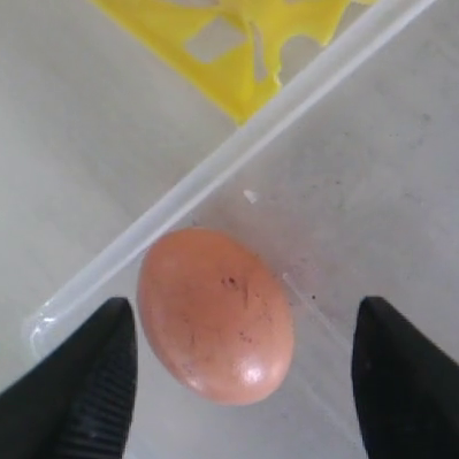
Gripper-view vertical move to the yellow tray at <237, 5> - up
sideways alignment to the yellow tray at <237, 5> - 0.1 cm left
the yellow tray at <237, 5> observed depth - 17.1 cm
